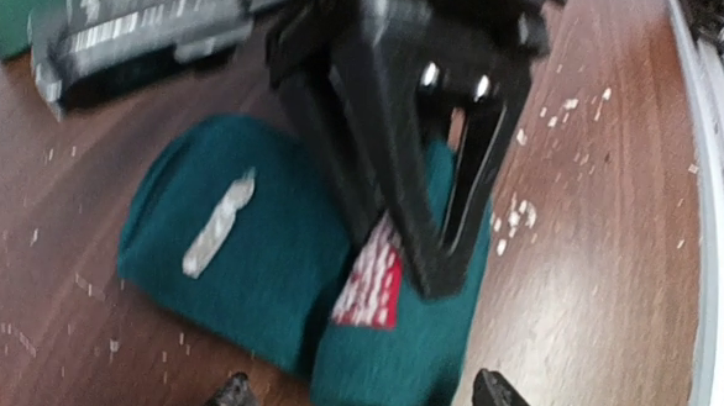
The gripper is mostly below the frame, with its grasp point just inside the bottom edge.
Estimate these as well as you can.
[INFO] hand lateral shift for the teal cloth seen at (266, 293) (m; positive means right): -0.033
[INFO] end effector to the teal cloth seen at (266, 293) axial (m): 0.042
